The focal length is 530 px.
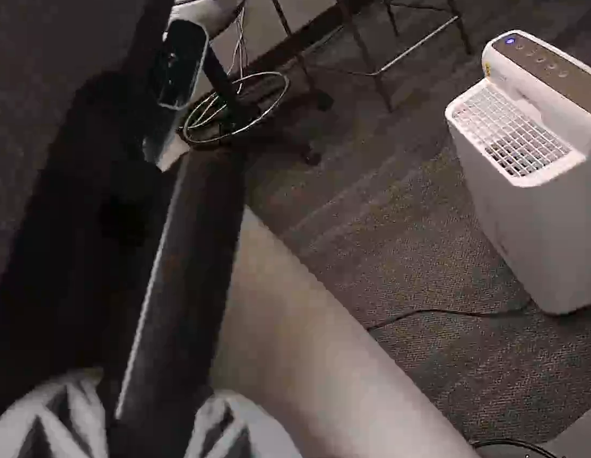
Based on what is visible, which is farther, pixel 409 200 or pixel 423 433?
pixel 409 200

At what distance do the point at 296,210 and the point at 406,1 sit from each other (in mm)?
1402

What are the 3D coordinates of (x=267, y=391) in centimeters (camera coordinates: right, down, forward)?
(-0.7, 5.2, 16.7)

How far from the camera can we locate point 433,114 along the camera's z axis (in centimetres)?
186.7

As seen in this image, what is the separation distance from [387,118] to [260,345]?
1.858 meters

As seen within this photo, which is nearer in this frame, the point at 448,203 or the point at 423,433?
the point at 423,433

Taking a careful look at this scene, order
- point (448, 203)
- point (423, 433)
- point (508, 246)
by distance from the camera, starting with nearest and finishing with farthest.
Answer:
point (423, 433) < point (508, 246) < point (448, 203)

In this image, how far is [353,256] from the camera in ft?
4.984

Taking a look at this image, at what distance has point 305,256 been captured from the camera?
1.605 meters

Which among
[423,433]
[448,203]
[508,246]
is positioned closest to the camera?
[423,433]

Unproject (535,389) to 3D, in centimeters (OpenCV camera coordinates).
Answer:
(46.2, 30.2, 106.0)

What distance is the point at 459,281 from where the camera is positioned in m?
1.320

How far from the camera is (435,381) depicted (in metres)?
1.163

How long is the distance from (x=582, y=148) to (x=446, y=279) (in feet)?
1.757

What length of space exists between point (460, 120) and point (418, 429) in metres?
1.036

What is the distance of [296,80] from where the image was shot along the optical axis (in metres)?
2.441

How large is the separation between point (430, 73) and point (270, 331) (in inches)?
79.98

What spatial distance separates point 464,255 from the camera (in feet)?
4.513

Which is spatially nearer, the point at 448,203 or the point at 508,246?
the point at 508,246

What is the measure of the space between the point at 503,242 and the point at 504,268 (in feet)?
0.440

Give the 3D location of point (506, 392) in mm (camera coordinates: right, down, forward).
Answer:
(415, 314, 1082)

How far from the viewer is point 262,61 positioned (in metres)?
2.633

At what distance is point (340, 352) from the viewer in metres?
0.168
